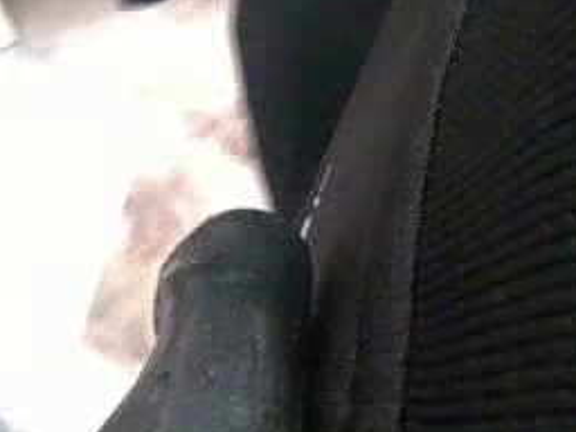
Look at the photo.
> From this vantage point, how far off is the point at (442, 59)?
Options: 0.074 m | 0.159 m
0.074 m
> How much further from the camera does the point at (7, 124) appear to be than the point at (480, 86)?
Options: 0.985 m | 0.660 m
0.985 m
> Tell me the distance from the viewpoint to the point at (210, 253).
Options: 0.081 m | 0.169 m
0.081 m
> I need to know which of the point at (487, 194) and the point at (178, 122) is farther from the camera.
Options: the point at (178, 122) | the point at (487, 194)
the point at (178, 122)
